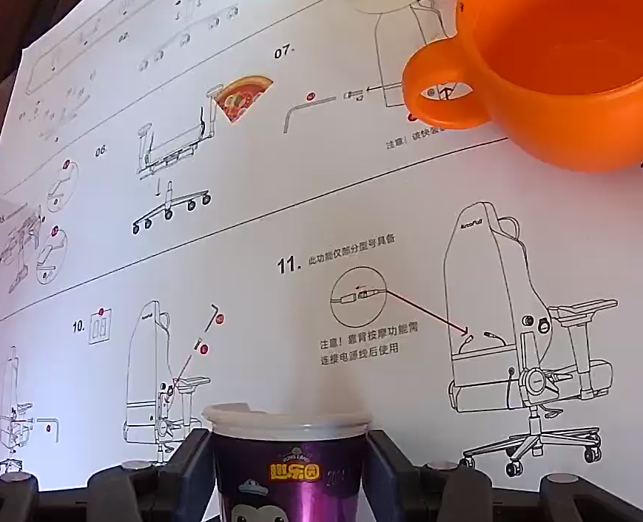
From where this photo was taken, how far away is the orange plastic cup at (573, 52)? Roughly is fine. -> about 0.16 m
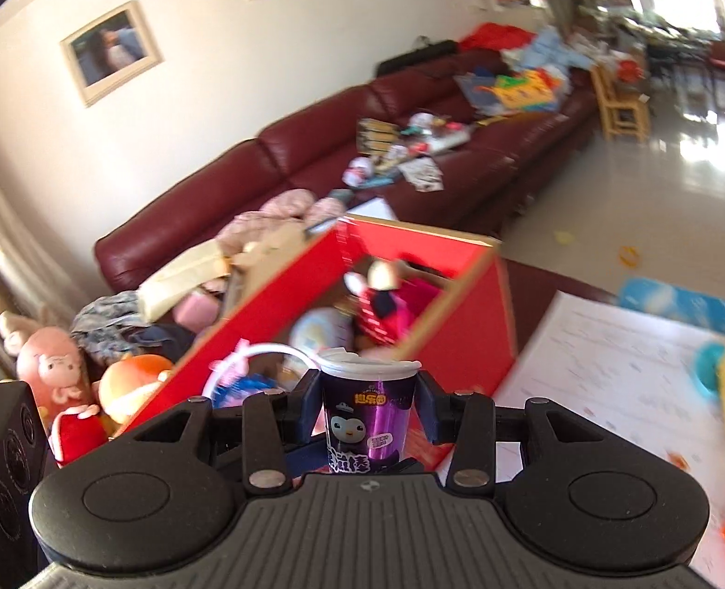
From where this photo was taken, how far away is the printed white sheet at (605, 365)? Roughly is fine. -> about 0.38 m
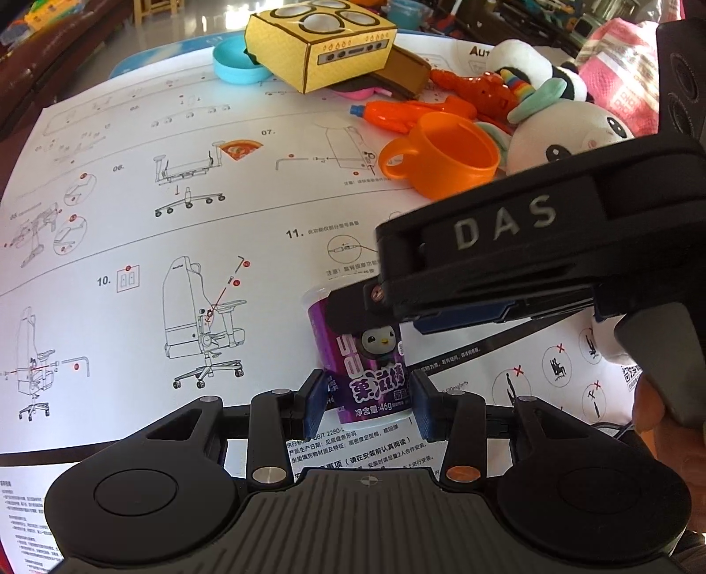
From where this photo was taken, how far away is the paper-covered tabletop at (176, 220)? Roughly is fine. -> about 0.19 m
